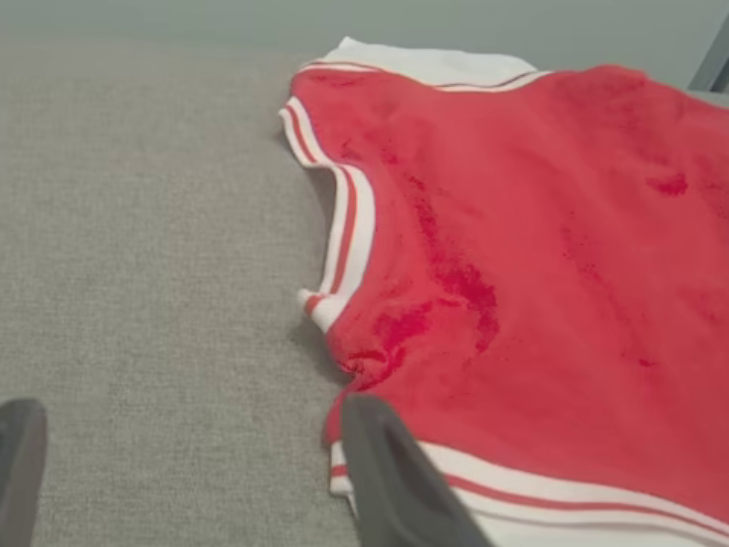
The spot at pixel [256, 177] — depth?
Its depth is about 32.5 cm.
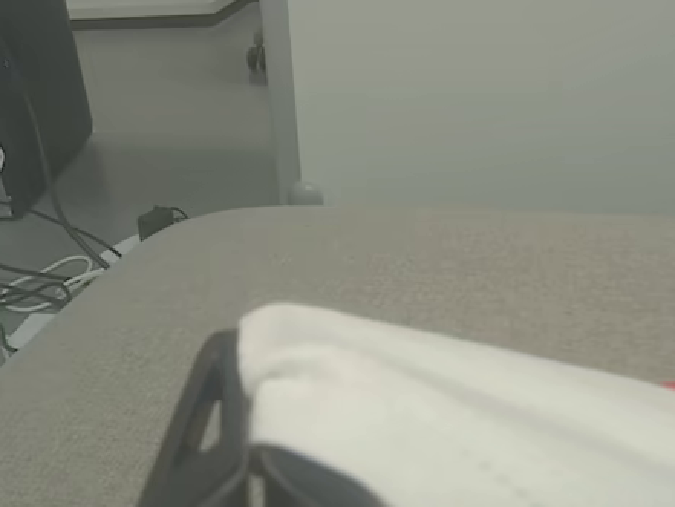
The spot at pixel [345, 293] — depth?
Its depth is about 37.2 cm.
